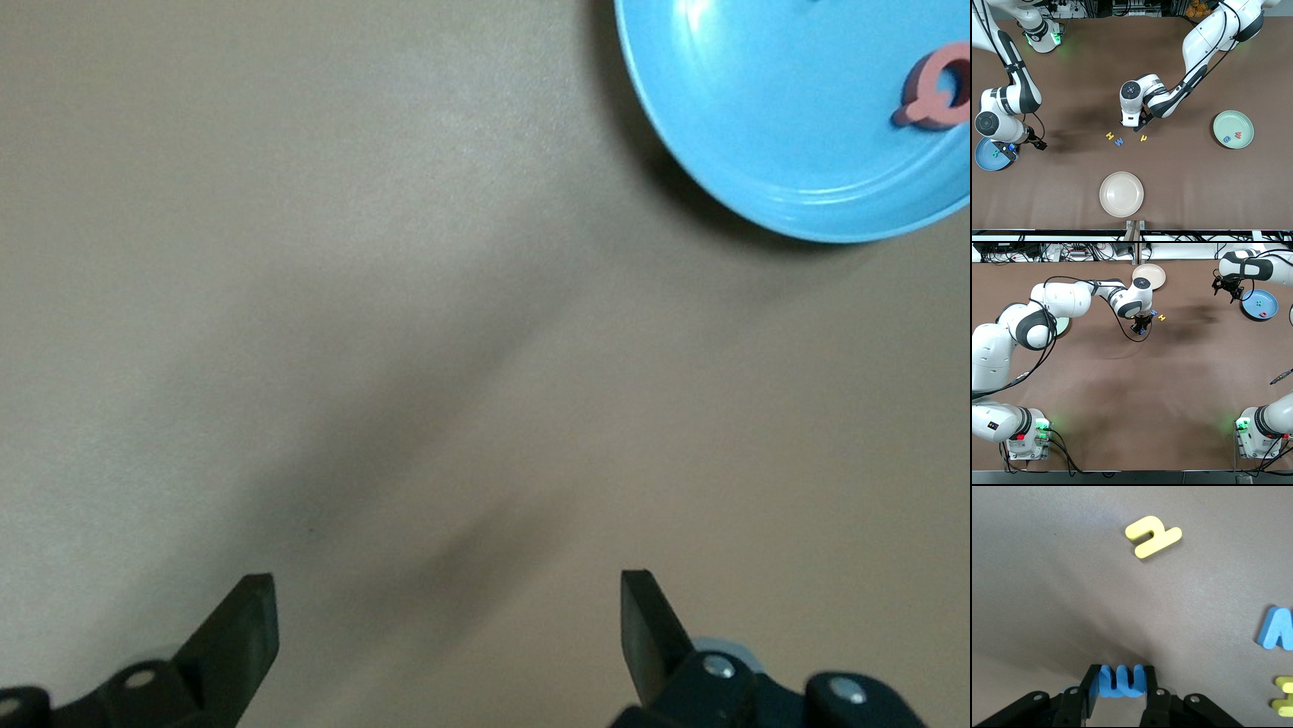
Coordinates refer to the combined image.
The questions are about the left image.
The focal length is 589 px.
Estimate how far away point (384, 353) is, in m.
0.247
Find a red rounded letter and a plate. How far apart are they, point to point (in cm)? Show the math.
Red rounded letter: pixel (934, 88), depth ≈ 23.8 cm
Plate: pixel (757, 122), depth ≈ 24.0 cm
Difference across the image ≈ 7.3 cm
Depth difference = 24.0 − 23.8 = 0.2 cm
Distance = √(difference across the image² + depth difference²) = √(7.3² + 0.2²) = 7.3 cm
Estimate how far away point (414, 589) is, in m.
0.270
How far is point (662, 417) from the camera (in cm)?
26.7
